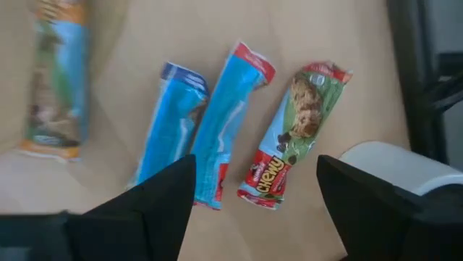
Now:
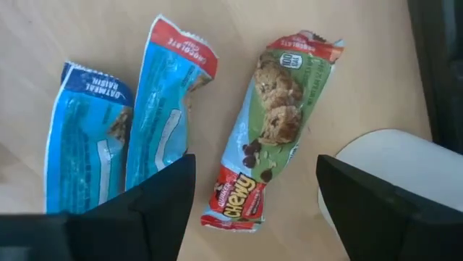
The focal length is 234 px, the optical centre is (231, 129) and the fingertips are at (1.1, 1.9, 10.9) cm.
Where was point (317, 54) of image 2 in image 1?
[335, 76]
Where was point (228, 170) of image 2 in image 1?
[264, 153]
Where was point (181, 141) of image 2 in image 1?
[238, 125]
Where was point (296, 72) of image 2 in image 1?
[320, 88]
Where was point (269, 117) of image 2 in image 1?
[298, 116]
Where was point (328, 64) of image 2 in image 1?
[342, 84]
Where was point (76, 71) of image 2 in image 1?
[179, 68]
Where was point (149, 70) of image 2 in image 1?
[228, 73]
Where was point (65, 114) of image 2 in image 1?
[171, 95]
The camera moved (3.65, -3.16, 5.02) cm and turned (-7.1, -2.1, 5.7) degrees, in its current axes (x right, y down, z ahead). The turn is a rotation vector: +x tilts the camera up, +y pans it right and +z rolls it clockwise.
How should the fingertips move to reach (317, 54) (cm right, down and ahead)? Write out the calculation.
In image 1: (335, 76)
Lens distortion: small
Corrected for the turn = (335, 76) rotated by (7.1, 2.1, -5.7) degrees = (342, 32)
Disparity in x = 342 - 317 = 25 px
Pixels from centre = 342 - 231 = 111 px
Depth = (focal length * move right - pixels from centre * move ahead) / disparity = (234 * 3.65 - 111 * 5.02) / 25 = (854.1 - 557.22) / 25 = 296.88 / 25 = 11.9 cm
Right of the camera = (x - centre x) * depth / focal length = (317 - 231) * 11.9 / 234 = 4.4 cm
Down from the camera = (y - centre y) * depth / focal length = (54 - 129) * 11.9 / 234 = -3.8 cm
Offset = (right, down, depth) - fingertips = (4.4, -3.8, 11.9) - (1.1, 1.9, 10.9) = (3.3, -5.7, 1.0) cm
Between the fingers? no
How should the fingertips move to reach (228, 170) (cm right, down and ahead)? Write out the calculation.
In image 1: (264, 153)
Lens distortion: small
Corrected for the turn = (264, 153) rotated by (7.1, 2.1, -5.7) degrees = (273, 120)
Disparity in y = 120 - 170 = -50 px
Pixels from centre = 120 - 129 = -9 px
Depth = (focal length * move down - pixels from centre * move ahead) / disparity = (234 * (-3.16) - (-9) * 5.02) / (-50) = (-739.44 - (-45.18)) / (-50) = -694.26 / (-50) = 13.9 cm
Right of the camera = (x - centre x) * depth / focal length = (228 - 231) * 13.9 / 234 = -0.2 cm
Down from the camera = (y - centre y) * depth / focal length = (170 - 129) * 13.9 / 234 = 2.4 cm
Offset = (right, down, depth) - fingertips = (-0.2, 2.4, 13.9) - (1.1, 1.9, 10.9) = (-1.3, 0.5, 3.0) cm
Between the fingers? no
